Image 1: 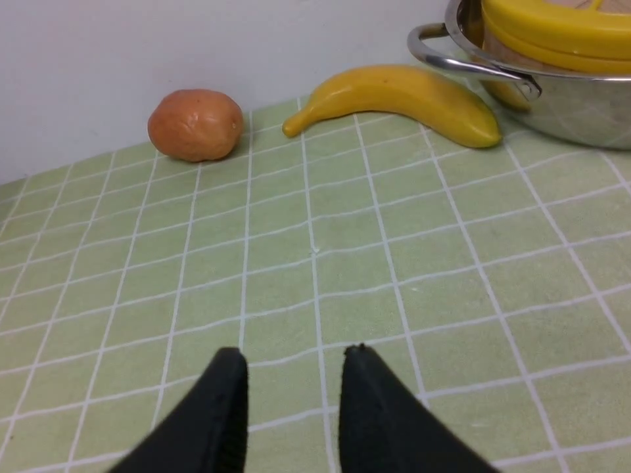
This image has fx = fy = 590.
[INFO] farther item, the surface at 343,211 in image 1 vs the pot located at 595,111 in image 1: surface at 343,211 in image 1
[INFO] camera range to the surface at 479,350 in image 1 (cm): 29.1
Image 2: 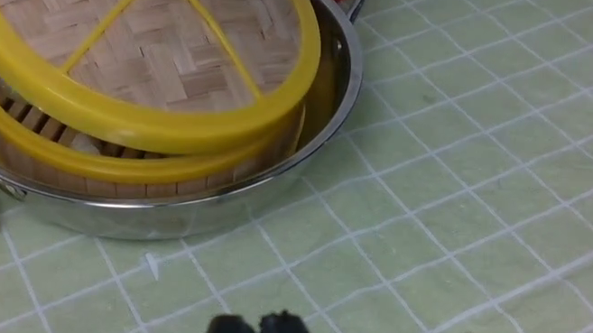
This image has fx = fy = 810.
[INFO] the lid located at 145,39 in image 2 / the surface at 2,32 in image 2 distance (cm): 7.7
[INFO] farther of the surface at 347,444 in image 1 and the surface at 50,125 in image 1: surface at 50,125 in image 1
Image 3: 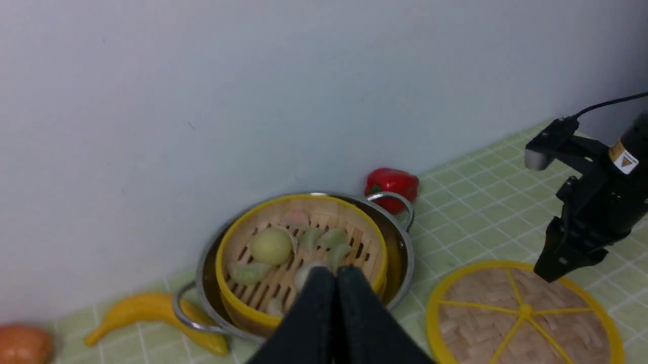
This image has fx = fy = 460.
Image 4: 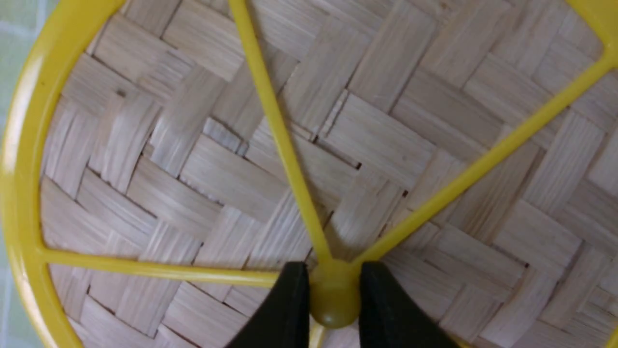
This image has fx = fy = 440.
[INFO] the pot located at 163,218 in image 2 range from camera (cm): 45.7
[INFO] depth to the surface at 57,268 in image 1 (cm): 43.4
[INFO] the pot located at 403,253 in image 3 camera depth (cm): 59.4
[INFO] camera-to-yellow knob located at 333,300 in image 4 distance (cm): 10.7
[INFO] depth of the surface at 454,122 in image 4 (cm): 11.6
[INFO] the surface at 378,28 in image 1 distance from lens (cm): 52.8
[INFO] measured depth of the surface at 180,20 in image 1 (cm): 50.3
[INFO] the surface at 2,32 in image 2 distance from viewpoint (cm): 41.6
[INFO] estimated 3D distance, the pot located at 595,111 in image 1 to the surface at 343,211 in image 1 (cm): 15.9
